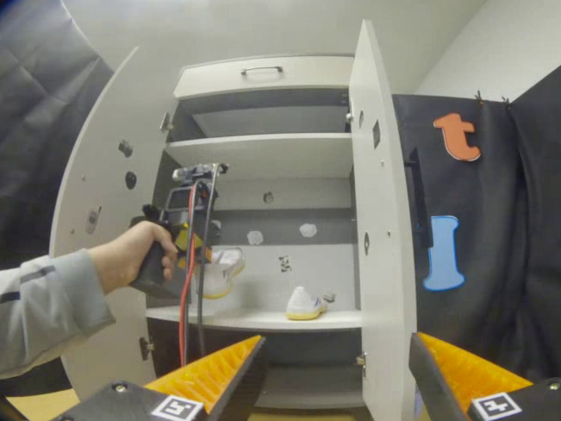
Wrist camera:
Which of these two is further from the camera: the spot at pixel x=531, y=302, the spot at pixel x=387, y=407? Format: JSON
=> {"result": "spot at pixel x=531, y=302"}
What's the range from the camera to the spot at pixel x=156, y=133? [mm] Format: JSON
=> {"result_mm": 617}
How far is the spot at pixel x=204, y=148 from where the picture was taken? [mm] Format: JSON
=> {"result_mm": 708}
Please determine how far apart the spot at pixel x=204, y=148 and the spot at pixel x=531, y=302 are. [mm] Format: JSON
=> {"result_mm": 1365}
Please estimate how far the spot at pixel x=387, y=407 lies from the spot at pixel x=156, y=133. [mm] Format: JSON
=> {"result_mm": 768}
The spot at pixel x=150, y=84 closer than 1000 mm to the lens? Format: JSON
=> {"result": true}
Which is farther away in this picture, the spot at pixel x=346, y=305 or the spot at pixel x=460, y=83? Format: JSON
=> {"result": "spot at pixel x=460, y=83"}
